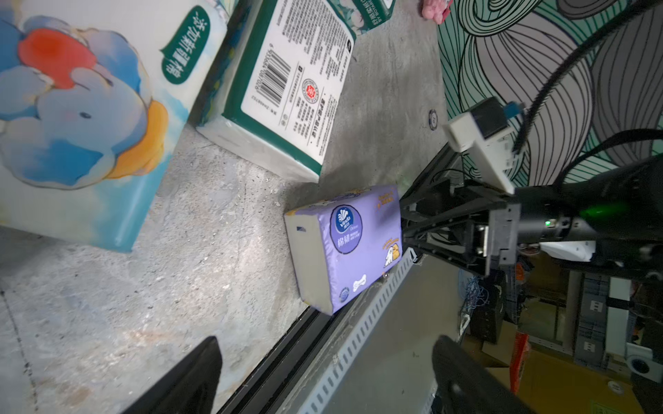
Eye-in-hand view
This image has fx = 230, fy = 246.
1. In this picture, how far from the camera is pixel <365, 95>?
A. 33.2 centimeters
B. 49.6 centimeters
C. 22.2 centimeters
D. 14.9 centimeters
A. 33.2 centimeters
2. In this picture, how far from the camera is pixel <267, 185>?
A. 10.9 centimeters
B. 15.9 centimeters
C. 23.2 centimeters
C. 23.2 centimeters
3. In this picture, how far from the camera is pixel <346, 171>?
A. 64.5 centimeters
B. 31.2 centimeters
B. 31.2 centimeters
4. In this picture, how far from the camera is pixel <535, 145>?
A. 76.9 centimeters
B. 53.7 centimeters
B. 53.7 centimeters
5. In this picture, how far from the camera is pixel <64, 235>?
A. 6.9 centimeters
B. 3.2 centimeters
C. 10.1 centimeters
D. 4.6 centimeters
C. 10.1 centimeters
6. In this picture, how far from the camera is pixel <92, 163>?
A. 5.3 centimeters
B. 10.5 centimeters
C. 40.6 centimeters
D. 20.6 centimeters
B. 10.5 centimeters
